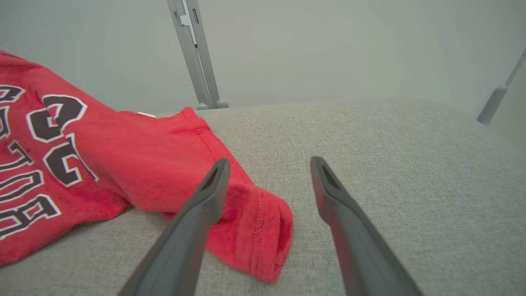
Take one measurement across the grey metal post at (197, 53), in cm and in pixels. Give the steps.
Actual size ≈ 7.6 cm
Opposite edges: (184, 57), (208, 50)
Size in pixels = √((208 − 184)² + (57 − 50)²) = 25 px
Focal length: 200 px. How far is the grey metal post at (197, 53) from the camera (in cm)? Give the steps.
Depth = focal length × actual size ÷ size in pixels = 200 × 7.6 ÷ 25 = 60.8 cm
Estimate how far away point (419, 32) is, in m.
0.55
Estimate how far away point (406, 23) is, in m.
0.54
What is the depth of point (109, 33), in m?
0.56
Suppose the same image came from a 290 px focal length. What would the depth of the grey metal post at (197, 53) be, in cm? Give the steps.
Depth = focal length × actual size ÷ size in pixels = 290 × 7.6 ÷ 25 = 88.2 cm
